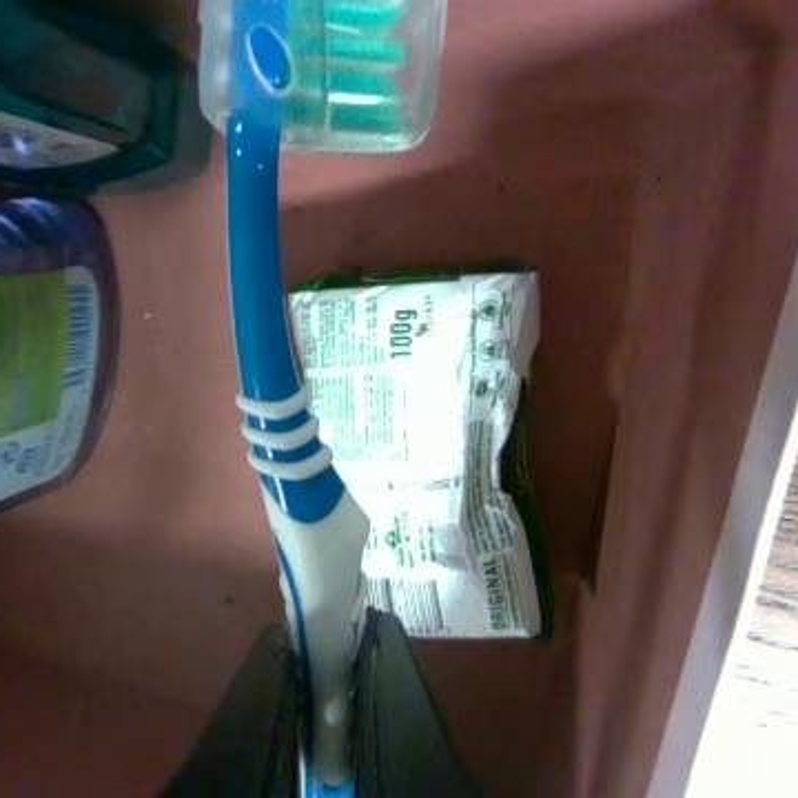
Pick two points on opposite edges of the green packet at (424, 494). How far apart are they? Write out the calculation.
True span ≈ 8.3 cm
Endpoints: (413, 272), (431, 636)
Apparent span = √((431 - 413)² + (636 - 272)²) = 364 px
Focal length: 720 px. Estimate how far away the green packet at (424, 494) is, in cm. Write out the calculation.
Distance = focal length × true span / apparent span = 720 × 8.3 / 364 = 16.4 cm
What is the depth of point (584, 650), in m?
0.19
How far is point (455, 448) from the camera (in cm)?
16.0
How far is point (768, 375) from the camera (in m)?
0.10
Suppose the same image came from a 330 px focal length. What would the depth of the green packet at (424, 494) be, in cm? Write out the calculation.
Distance = focal length × true span / apparent span = 330 × 8.3 / 364 = 7.5 cm
